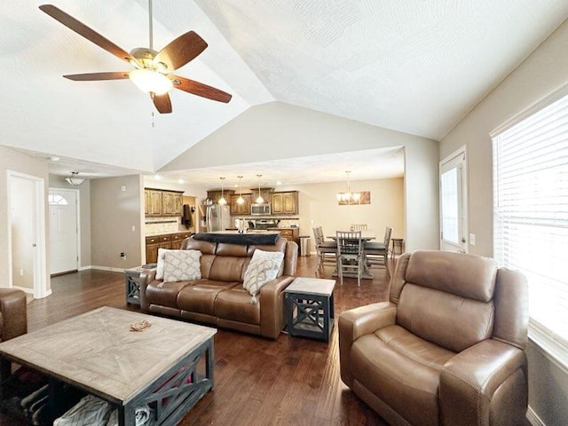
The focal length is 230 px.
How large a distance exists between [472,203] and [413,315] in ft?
4.93

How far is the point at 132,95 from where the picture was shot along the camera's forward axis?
3.35m

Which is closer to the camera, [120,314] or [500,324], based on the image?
[500,324]

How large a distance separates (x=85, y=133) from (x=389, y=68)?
171 inches

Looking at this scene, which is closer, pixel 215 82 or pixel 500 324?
pixel 500 324

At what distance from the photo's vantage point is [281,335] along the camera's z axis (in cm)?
267

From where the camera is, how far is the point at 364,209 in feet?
24.2

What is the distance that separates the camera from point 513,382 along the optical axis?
1.22m

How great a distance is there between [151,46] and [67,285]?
517 centimetres

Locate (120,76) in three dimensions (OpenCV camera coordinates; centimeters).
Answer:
(-140, -117, 199)

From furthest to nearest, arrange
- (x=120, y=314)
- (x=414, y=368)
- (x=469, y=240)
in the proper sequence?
(x=469, y=240) → (x=120, y=314) → (x=414, y=368)

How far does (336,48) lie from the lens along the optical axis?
1896mm

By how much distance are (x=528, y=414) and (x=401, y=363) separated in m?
1.01

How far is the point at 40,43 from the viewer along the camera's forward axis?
2273 millimetres

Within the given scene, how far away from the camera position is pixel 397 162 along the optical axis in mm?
4906

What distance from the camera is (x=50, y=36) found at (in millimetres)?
2238

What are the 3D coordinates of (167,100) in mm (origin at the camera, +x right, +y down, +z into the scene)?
(-1219, -1173, 2422)

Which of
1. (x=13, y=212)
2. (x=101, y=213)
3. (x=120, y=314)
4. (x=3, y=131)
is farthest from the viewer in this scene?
(x=101, y=213)

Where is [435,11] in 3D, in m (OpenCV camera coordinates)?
(0.89, -1.18, 1.37)

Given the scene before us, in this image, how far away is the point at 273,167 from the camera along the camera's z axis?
507 centimetres

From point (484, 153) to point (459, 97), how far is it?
1.93 ft

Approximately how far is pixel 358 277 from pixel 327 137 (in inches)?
106

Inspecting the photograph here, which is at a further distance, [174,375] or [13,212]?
[13,212]
